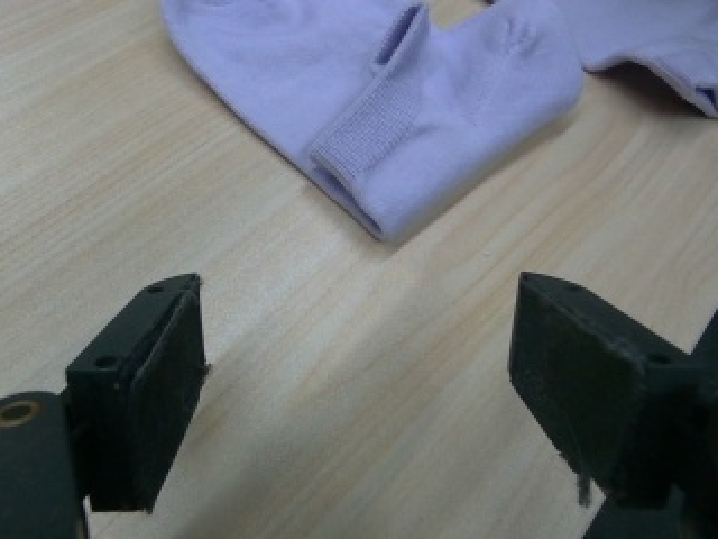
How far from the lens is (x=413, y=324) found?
0.429ft

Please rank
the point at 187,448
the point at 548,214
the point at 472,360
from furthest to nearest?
the point at 548,214 > the point at 472,360 > the point at 187,448

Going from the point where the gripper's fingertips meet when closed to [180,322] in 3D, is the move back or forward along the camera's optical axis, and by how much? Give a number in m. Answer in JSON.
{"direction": "back", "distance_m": 0.034}

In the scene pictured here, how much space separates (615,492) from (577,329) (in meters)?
0.023

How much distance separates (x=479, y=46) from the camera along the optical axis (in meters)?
0.163

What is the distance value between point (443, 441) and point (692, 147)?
142mm

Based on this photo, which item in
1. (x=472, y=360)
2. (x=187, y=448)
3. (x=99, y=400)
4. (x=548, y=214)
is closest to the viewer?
(x=99, y=400)

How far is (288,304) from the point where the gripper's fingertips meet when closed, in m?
0.023

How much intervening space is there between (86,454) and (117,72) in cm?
13.4

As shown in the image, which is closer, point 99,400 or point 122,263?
point 99,400

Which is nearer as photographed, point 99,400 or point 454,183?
point 99,400

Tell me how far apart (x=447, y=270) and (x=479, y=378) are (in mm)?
31

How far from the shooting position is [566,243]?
151mm

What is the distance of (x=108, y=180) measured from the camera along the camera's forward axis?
134 mm

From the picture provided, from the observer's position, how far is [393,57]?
147mm

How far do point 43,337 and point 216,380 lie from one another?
0.043 m

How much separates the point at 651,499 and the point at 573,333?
0.025m

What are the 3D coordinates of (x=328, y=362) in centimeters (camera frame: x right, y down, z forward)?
(-0.8, 2.3, 12.2)

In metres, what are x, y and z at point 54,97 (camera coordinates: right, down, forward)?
(-0.095, -0.054, 0.144)

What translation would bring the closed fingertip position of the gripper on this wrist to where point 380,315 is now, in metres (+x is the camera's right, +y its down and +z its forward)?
(0.005, 0.005, 0.016)

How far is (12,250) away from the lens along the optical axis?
0.120 meters

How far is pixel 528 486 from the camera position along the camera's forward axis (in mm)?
117

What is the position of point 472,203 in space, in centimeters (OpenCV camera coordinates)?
(3.4, -2.0, 15.2)

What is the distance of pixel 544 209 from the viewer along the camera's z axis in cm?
15.6

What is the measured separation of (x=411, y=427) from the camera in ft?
0.388

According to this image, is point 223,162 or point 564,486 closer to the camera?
point 564,486

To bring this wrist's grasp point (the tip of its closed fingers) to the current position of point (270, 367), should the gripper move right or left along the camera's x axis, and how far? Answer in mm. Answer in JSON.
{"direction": "left", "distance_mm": 23}
